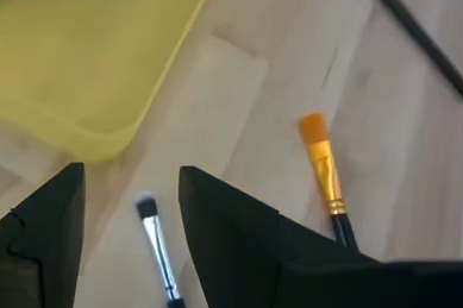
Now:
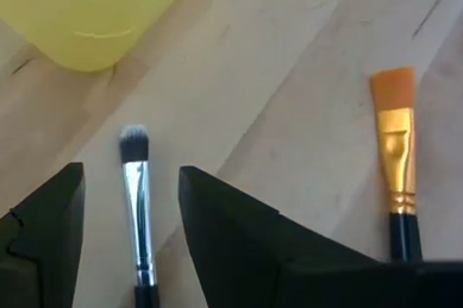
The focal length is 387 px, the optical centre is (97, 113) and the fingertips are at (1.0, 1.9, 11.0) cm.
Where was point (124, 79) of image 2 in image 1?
[130, 161]
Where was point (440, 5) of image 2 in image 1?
[337, 57]
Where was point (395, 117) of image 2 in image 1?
[319, 147]
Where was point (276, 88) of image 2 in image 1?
[235, 143]
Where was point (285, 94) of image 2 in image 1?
[241, 146]
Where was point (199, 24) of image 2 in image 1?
[173, 110]
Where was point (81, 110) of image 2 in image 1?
[106, 188]
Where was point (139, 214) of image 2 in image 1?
[159, 251]
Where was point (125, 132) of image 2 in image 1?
[138, 197]
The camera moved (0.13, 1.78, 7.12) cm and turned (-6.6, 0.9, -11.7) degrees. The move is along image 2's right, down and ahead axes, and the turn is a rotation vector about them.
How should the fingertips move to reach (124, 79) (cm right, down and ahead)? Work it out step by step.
Match in image 1: (130, 161)
Lens distortion: small
With the camera's turn undone = (130, 161) rotated by (6.6, -0.9, 11.7) degrees = (118, 121)
Shift in y = 121 - 79 = 42 px
Pixels from centre = 121 - 113 = 8 px
Depth = (focal length * move down - pixels from centre * move ahead) / shift = (387 * 1.78 - 8 * 7.12) / 42 = (688.86 - 56.96) / 42 = 631.9 / 42 = 15.0 cm
Right of the camera = (x - centre x) * depth / focal length = (124 - 97) * 15.0 / 387 = 1.0 cm
Down from the camera = (y - centre y) * depth / focal length = (79 - 113) * 15.0 / 387 = -1.3 cm
Offset = (right, down, depth) - fingertips = (1.0, -1.3, 15.0) - (1.0, 1.9, 11.0) = (0.0, -3.2, 4.0) cm
Between the fingers? no
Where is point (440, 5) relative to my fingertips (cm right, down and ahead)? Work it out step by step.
Match in image 1: (337, 57)
Lens distortion: small
With the camera's turn undone = (337, 57) rotated by (6.6, -0.9, 11.7) degrees = (343, 62)
Shift in x = 343 - 440 = -97 px
Pixels from centre = 343 - 97 = 246 px
Depth = (focal length * move right - pixels from centre * move ahead) / shift = (387 * 0.13 - 246 * 7.12) / (-97) = (50.31 - 1751.52) / (-97) = -1701.21 / (-97) = 17.5 cm
Right of the camera ~ 15.8 cm
Down from the camera ~ -4.9 cm
Offset = (right, down, depth) - fingertips = (15.8, -4.9, 17.5) - (1.0, 1.9, 11.0) = (14.8, -6.8, 6.5) cm
Between the fingers? no
